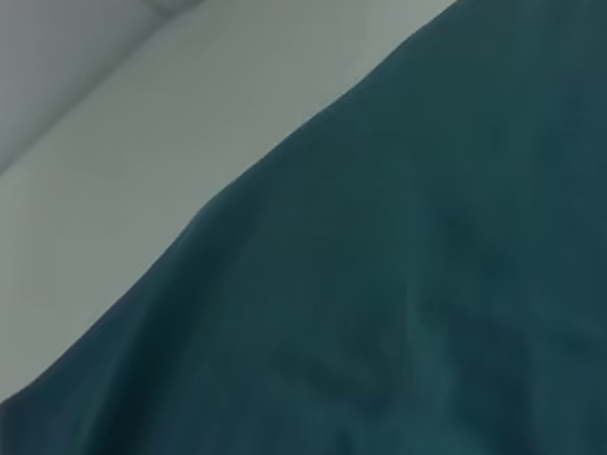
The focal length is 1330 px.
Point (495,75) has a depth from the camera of 0.559 m.
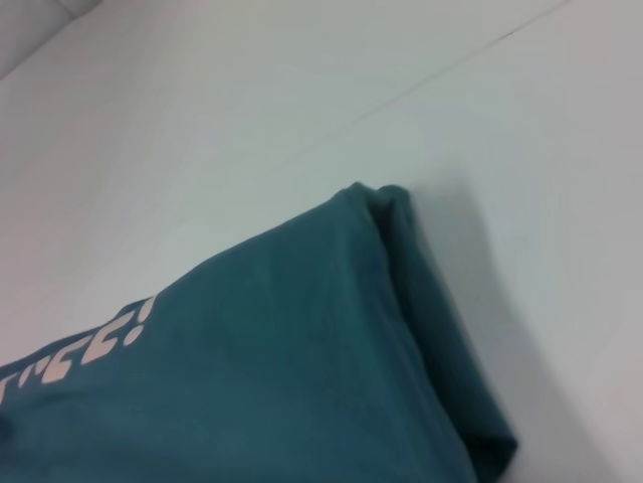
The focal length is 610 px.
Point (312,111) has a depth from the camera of 0.417 m.
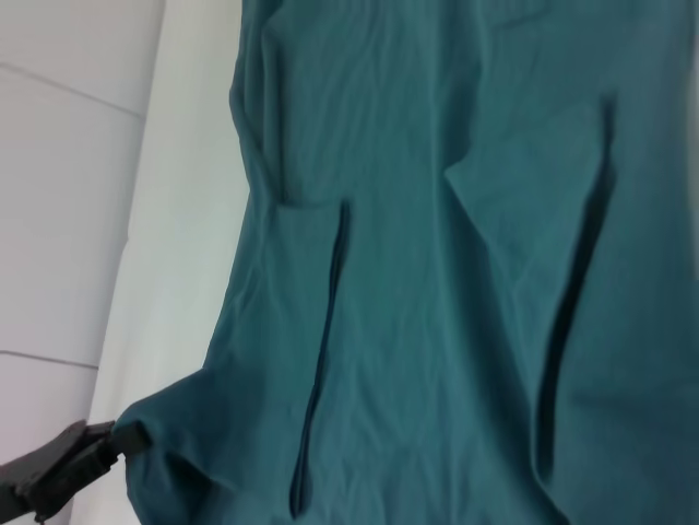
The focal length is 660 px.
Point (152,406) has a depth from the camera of 0.474 m.
